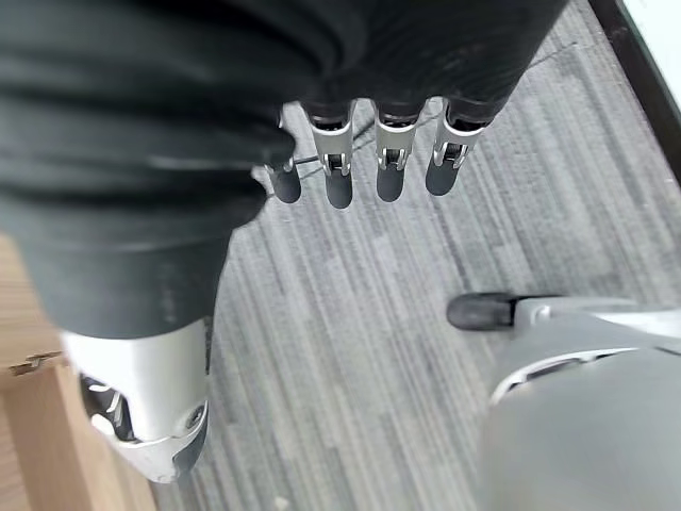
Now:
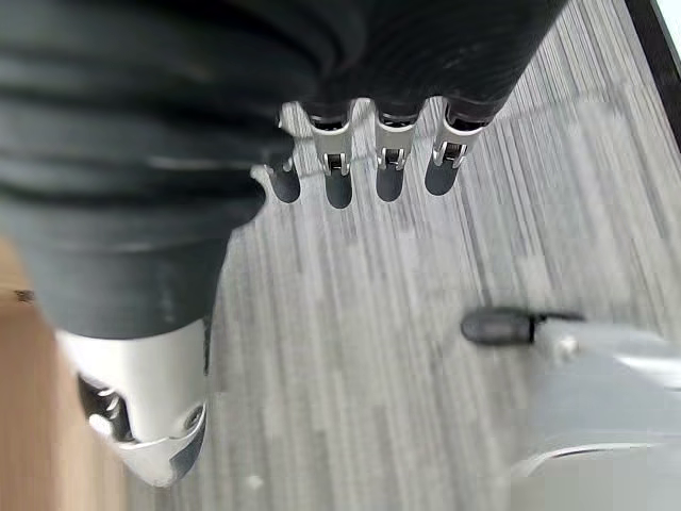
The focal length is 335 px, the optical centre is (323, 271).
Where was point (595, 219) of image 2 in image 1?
[563, 196]
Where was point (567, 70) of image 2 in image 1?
hidden
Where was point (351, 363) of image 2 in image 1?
[350, 377]
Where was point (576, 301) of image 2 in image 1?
[556, 282]
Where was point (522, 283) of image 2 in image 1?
[502, 272]
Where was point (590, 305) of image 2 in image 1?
[570, 283]
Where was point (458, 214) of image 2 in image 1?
[427, 213]
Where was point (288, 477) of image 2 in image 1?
[310, 495]
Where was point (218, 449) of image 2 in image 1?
[239, 479]
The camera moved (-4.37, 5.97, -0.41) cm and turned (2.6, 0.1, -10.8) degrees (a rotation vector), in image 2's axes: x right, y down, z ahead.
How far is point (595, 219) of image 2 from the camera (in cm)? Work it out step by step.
Same point in image 1: (563, 196)
Lens distortion: small
Corrected for the turn = (563, 196) rotated by (-2.6, -0.1, 10.8) degrees = (569, 258)
Disparity in y = 258 - 219 = 39 px
Pixels from centre = 258 - 271 = -13 px
Depth = (focal length * move down - pixels from centre * move ahead) / disparity = (335 * 5.97 - (-13) * (-0.41)) / 39 = (1999.95 - 5.33) / 39 = 1994.62 / 39 = 51.1 cm
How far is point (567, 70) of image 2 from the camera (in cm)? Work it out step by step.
Same point in image 1: hidden, so can't triangulate
Depth by eye ~ 55.3 cm
